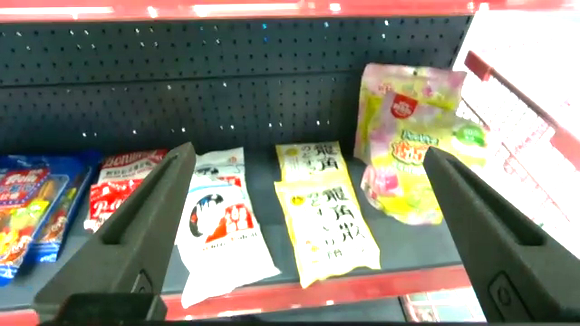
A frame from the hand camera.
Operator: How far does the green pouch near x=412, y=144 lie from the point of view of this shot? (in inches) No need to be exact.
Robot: 17
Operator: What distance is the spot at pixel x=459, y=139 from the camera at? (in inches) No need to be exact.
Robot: 16
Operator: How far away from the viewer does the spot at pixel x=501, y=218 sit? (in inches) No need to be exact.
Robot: 4
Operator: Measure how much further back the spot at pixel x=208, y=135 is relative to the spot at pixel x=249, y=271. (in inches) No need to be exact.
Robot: 6
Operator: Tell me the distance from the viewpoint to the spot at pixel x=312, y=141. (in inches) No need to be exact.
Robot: 24
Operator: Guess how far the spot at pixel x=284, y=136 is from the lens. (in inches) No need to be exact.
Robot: 23
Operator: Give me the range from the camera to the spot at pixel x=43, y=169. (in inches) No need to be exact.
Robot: 21
